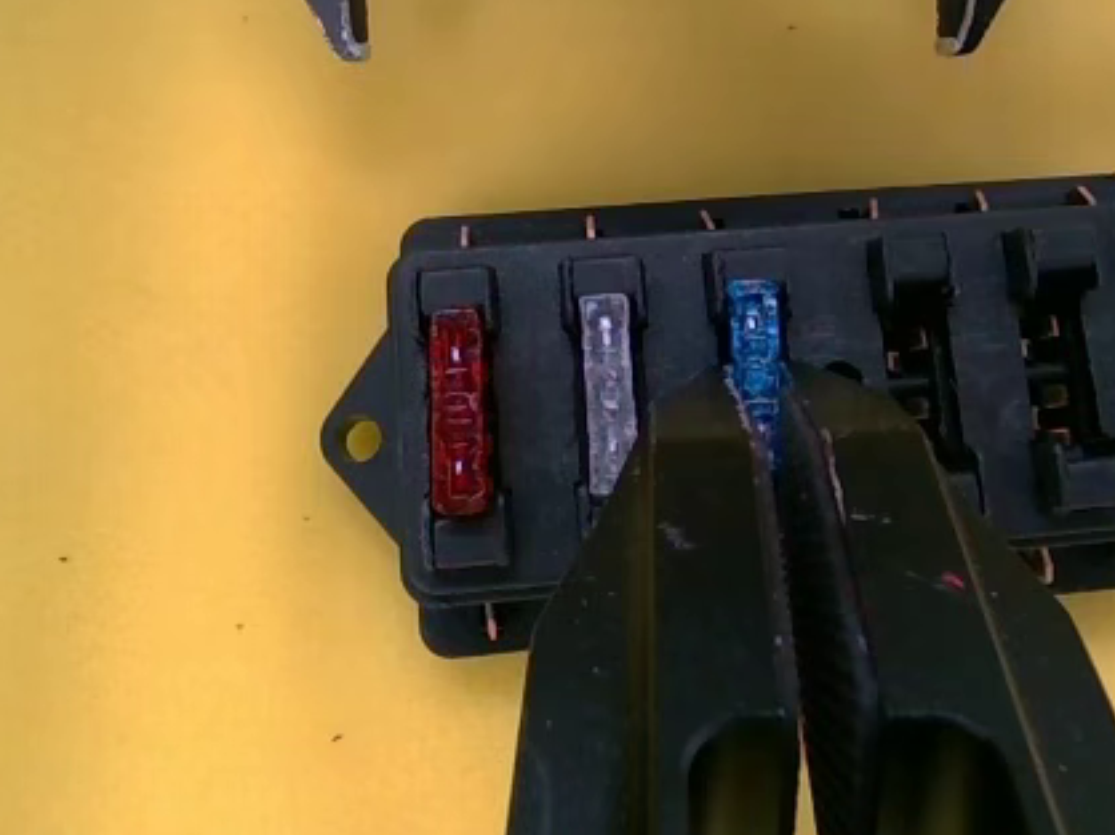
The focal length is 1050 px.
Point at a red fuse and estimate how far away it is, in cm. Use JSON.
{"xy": [454, 329], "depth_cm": 11.2}
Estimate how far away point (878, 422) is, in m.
0.081
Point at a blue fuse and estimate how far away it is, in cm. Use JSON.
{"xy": [756, 300], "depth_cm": 11.2}
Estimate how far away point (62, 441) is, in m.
0.131
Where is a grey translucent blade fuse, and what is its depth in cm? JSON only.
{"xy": [606, 361], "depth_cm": 11.2}
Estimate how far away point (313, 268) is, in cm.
13.7
